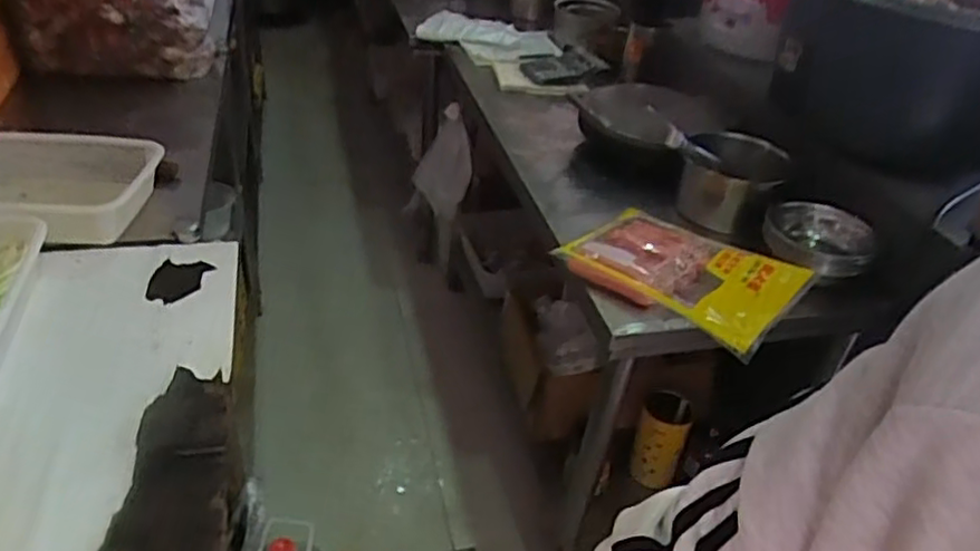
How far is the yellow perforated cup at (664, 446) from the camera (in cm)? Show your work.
Endpoints: (674, 392), (646, 488)
Physical span ≈ 20.6 cm
Apparent span = √((674 − 646)² + (488 − 392)²) = 100 px
Focal length ≈ 710 px
Distance from the camera = focal length × physical span / apparent span = 710 × 20.6 / 100 = 146.3 cm
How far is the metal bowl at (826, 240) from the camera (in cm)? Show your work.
Endpoints: (767, 209), (869, 265)
Physical span ≈ 18.0 cm
Apparent span = √((869 − 767)² + (265 − 209)²) = 116 px
Distance from the camera = focal length × physical span / apparent span = 710 × 18.0 / 116 = 110.2 cm
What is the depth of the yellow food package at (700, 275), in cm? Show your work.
Endpoints: (555, 248), (756, 351)
Physical span ≈ 33.0 cm
Apparent span = √((756 − 555)² + (351 − 248)²) = 226 px
Distance from the camera = focal length × physical span / apparent span = 710 × 33.0 / 226 = 103.7 cm
